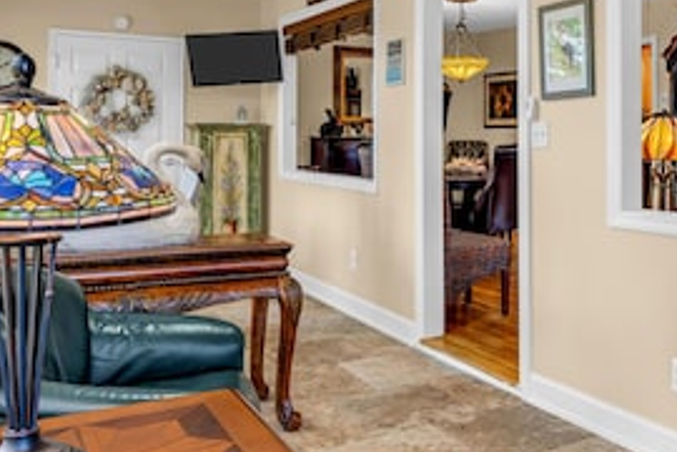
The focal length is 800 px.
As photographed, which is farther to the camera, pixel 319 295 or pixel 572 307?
pixel 319 295

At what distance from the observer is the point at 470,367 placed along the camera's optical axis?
4119mm

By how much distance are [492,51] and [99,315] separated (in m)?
7.77

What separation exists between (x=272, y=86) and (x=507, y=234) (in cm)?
263

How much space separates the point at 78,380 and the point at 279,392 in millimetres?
1065

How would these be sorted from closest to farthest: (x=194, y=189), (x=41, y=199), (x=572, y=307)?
(x=41, y=199) < (x=572, y=307) < (x=194, y=189)

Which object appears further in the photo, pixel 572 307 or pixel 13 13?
pixel 13 13

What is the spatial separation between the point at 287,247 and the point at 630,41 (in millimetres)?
1641

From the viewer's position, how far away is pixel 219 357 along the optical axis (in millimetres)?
2779

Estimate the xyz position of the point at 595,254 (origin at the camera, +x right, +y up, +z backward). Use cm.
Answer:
(105, -12, -317)

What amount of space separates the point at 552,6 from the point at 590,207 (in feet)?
2.89

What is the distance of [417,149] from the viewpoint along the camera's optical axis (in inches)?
181

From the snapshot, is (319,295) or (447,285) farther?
(319,295)

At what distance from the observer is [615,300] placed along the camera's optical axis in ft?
10.1

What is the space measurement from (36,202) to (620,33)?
239 cm

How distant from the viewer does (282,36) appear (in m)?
6.61

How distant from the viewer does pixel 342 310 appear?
5653 millimetres

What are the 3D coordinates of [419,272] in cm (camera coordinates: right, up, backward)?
(48, -26, -464)

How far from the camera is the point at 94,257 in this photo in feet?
10.7

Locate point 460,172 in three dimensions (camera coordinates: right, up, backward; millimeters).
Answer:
(1125, 493, -7312)

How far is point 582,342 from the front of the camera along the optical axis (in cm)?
328

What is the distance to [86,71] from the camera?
6.73 metres

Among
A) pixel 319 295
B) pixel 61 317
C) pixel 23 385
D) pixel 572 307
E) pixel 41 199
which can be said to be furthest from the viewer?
pixel 319 295
